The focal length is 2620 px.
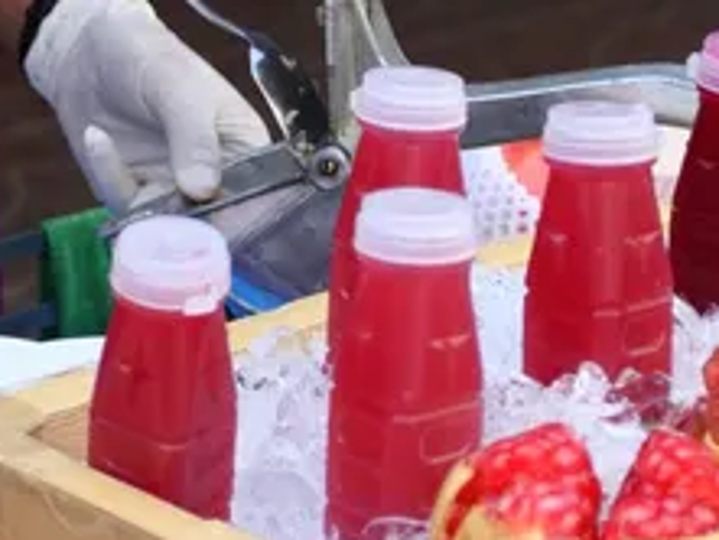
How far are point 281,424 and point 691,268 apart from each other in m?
0.28

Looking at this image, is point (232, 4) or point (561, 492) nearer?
point (561, 492)

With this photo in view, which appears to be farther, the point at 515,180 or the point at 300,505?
the point at 515,180

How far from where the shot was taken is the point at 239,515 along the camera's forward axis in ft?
4.11

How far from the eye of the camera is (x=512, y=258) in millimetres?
1553

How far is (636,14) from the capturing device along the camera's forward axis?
6.09 metres

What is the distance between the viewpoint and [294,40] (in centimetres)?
561

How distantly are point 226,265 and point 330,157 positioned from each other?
1.90ft

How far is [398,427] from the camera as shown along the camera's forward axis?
3.92 ft

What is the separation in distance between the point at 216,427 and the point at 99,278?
743mm

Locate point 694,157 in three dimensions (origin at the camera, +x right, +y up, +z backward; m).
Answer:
(0.19, 0.06, -1.46)

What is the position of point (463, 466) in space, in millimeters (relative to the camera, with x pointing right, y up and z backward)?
(45, -86, -1154)

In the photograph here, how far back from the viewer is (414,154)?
1317mm

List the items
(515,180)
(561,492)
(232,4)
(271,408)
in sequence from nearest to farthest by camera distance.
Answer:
(561,492)
(271,408)
(515,180)
(232,4)

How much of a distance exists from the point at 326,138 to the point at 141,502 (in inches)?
25.1

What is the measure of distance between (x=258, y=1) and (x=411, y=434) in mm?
4918

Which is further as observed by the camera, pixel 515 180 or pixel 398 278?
pixel 515 180

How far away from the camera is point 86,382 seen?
4.37 feet

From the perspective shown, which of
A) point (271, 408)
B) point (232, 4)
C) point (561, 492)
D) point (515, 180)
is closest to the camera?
point (561, 492)

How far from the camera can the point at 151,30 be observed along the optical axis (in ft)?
6.97

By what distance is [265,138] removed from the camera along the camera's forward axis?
6.72 feet

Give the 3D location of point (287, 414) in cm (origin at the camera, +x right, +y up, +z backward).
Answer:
(-4, -7, -132)
